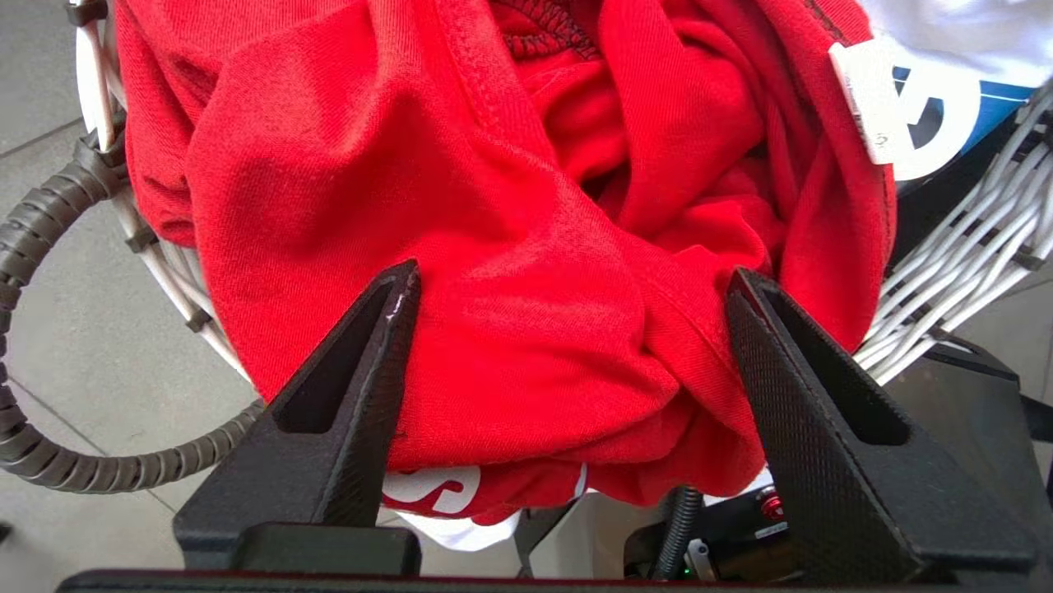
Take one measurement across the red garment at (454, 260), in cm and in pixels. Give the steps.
Actual size ≈ 15.4 cm
Edge pixels: (201, 260), (885, 260)
Apparent size = 885 - 201 = 684 px
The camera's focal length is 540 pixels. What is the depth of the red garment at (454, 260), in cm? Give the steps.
Distance = focal length × actual size / apparent size = 540 × 15.4 / 684 = 12.2 cm
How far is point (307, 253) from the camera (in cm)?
11.0
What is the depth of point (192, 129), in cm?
12.8
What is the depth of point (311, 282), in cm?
11.2
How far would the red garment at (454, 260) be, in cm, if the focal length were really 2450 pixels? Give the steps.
Distance = focal length × actual size / apparent size = 2450 × 15.4 / 684 = 55.2 cm
